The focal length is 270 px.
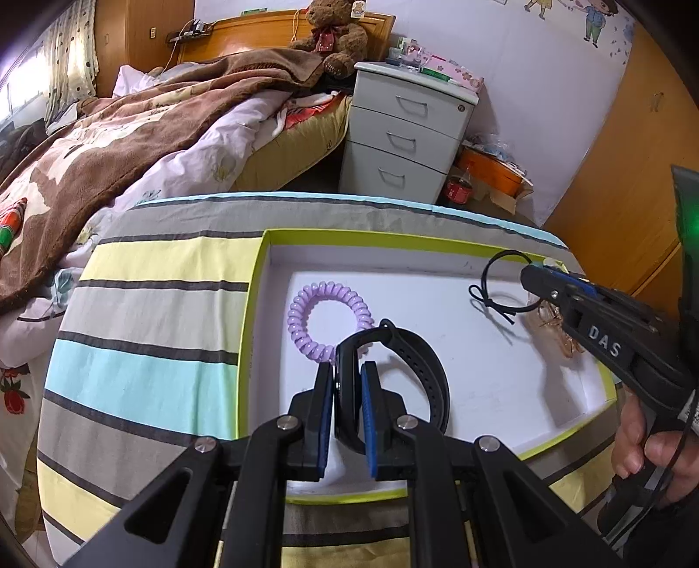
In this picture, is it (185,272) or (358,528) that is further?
(185,272)

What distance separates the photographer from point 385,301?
0.600 ft

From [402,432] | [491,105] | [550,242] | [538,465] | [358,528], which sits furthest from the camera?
[491,105]

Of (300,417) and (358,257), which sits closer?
(300,417)

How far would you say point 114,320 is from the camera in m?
0.142

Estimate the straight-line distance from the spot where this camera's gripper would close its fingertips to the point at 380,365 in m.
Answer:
0.033

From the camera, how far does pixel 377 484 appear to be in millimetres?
115

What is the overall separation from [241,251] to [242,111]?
507 millimetres

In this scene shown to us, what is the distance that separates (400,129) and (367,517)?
952mm

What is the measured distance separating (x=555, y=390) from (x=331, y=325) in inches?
7.47

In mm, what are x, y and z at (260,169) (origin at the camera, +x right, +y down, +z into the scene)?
(-209, -322, 582)

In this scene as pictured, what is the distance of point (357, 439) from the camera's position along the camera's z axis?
0.105 metres

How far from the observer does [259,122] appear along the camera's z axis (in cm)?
53.5

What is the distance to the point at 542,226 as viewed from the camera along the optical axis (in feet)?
3.729

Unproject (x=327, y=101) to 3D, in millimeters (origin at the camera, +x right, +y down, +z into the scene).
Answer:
(-63, -674, 724)

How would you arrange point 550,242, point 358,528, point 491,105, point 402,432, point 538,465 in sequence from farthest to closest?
point 491,105
point 550,242
point 538,465
point 358,528
point 402,432

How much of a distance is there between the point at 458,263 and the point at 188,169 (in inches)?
16.98

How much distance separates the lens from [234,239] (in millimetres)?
197

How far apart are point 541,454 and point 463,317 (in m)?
0.125

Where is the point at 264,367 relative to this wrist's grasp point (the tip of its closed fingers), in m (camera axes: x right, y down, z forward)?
(-0.045, 0.003, 0.012)

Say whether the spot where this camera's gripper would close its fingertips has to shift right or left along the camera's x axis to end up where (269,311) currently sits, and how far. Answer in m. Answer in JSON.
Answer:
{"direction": "left", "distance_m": 0.047}

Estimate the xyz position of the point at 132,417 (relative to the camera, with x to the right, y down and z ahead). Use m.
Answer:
(-0.128, 0.070, 0.111)

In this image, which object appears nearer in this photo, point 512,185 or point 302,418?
point 302,418

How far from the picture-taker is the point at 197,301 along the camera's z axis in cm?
16.2

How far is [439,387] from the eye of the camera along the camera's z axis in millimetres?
121

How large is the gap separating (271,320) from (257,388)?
4.4 centimetres

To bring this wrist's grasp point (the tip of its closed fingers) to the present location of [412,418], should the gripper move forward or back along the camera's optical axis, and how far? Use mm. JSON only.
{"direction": "back", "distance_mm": 52}
